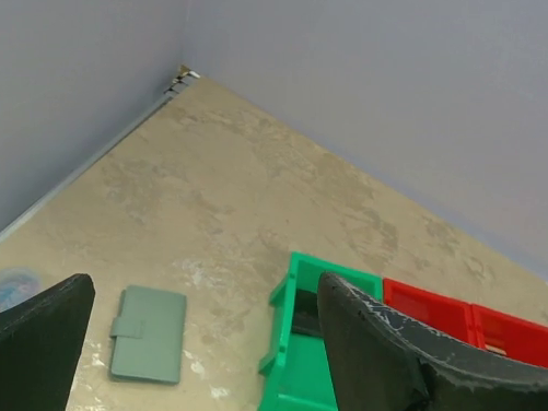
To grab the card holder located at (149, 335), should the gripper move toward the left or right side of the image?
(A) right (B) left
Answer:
B
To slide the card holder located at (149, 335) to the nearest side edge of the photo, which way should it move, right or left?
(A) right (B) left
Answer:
B
